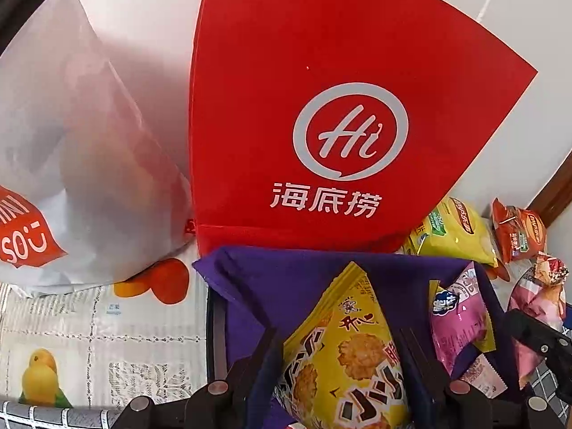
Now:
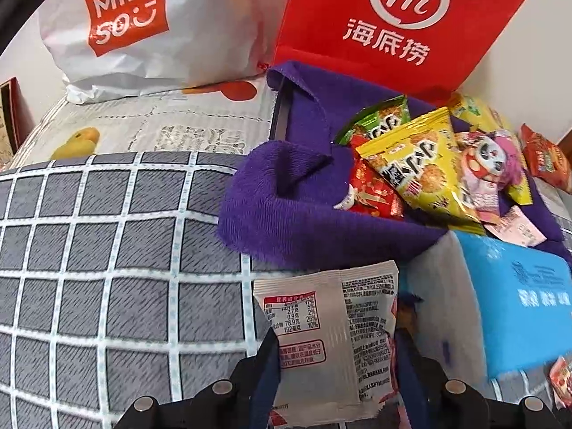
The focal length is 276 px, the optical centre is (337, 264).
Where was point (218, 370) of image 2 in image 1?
out of view
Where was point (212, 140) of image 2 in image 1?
[159, 382]
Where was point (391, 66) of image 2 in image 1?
[336, 225]
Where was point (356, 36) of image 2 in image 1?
[287, 202]
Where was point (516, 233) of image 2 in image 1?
hidden
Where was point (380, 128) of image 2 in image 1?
hidden
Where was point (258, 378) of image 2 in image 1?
on the gripper
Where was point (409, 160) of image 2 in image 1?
out of view
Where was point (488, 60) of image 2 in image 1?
hidden
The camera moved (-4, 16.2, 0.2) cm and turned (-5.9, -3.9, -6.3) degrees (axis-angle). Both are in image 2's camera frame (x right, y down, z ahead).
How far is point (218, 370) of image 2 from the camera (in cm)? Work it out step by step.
Same point in image 1: out of view, so can't triangulate
Depth ≈ 12.2 cm
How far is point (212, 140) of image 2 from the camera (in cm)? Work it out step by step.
Same point in image 1: (159, 382)
Lens distortion: too large to triangulate
Depth ≈ 19.0 cm
